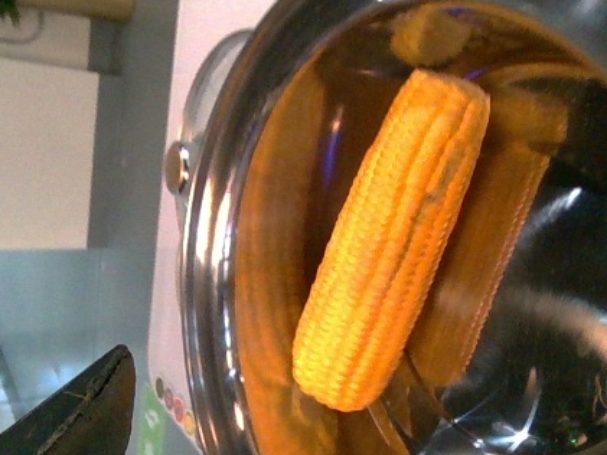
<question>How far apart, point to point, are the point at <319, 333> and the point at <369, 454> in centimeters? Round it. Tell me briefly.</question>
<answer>roughly 7 cm</answer>
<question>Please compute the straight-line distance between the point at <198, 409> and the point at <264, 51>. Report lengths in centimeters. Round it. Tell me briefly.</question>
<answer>17 cm</answer>
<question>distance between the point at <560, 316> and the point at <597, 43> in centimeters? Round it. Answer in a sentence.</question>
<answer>My estimate is 14 cm.</answer>
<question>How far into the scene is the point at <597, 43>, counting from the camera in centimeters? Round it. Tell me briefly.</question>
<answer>About 13 cm.</answer>
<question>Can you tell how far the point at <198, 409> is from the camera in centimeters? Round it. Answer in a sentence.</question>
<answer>I'd say 28 cm.</answer>
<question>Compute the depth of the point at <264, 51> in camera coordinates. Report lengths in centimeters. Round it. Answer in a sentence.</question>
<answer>It's 25 cm away.</answer>
